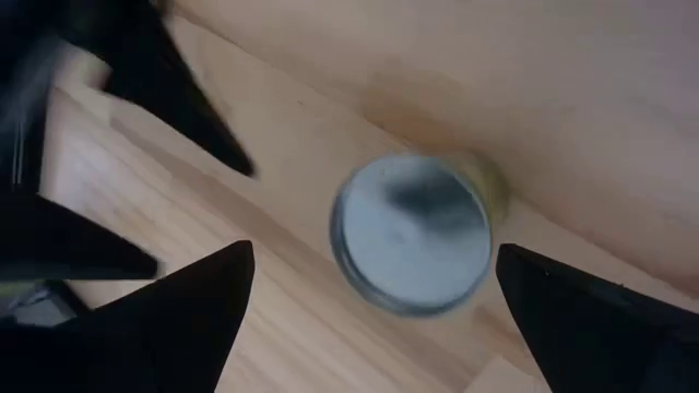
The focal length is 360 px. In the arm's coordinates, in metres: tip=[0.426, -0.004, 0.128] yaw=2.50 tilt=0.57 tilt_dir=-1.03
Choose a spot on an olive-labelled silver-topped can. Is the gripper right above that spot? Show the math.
Olive-labelled silver-topped can: pixel (421, 207)
Where the gripper would land: (424, 236)
Offset right in the picture ≈ -0.002 m
Offset up in the picture ≈ 0.011 m
Picture right, in the arm's axes = (cos(yaw), sin(yaw)) = (cos(2.50), sin(2.50)) = (-0.801, 0.598)
Picture up, in the arm's axes = (-sin(yaw), cos(yaw)) = (-0.598, -0.801)
Move = offset right × picture right + offset up × picture up = -0.002 × (-0.801, 0.598) + 0.011 × (-0.598, -0.801) = (-0.005, -0.010) m
Goal = tip + move = (0.426, -0.004) + (-0.005, -0.010) = (0.421, -0.014) m
Length of the move = √((-0.005)² + (-0.010)²) = 0.011 m
Lined up (within 0.02 m)? 0.011 < 0.02, so yes
